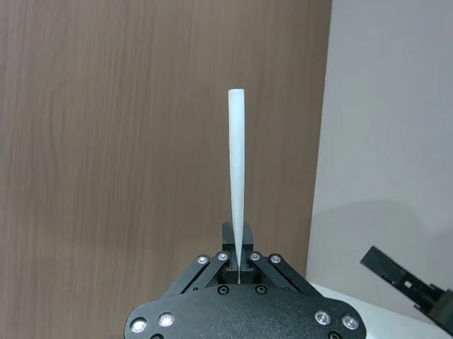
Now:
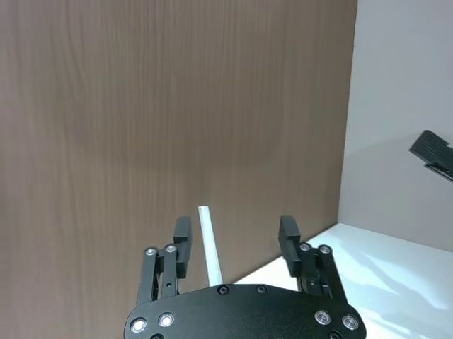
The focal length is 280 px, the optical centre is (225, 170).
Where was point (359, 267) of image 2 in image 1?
hidden
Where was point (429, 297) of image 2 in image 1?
out of view
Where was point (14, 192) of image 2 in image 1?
out of view
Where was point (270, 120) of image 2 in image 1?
hidden
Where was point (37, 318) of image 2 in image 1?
out of view
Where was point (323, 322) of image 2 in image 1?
on the gripper
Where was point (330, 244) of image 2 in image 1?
hidden
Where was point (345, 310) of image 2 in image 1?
on the gripper
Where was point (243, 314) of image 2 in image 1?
on the gripper
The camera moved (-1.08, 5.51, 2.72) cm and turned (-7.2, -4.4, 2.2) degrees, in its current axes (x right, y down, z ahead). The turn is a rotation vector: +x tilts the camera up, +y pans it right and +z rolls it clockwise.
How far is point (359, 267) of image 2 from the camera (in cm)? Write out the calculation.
Match in image 1: hidden, so can't triangulate
Estimated depth ≈ 53.7 cm
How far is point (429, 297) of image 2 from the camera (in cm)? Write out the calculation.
Match in image 1: out of view, so can't triangulate
Estimated depth ≈ 44.6 cm
